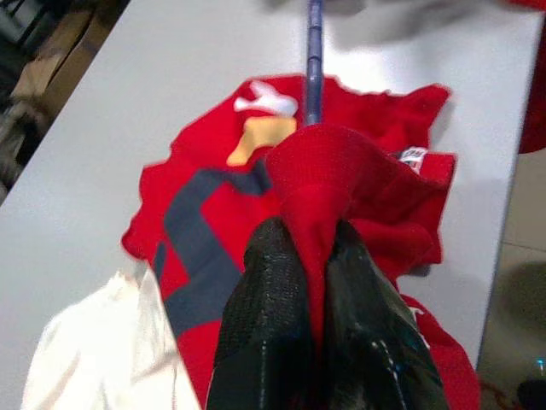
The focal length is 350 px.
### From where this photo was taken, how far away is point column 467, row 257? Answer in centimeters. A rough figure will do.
23

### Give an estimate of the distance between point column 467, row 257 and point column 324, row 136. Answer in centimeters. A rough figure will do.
20

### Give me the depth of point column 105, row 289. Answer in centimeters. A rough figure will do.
35

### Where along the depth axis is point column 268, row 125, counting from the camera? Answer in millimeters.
248

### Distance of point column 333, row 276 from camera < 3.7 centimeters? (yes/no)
No

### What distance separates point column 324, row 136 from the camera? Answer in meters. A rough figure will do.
0.08

